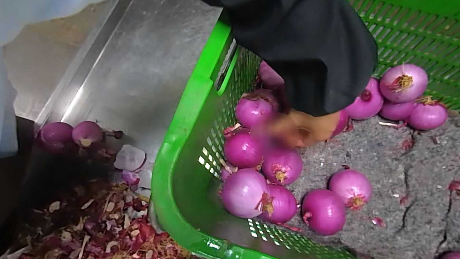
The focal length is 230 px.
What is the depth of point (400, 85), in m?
0.41
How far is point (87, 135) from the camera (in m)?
0.48
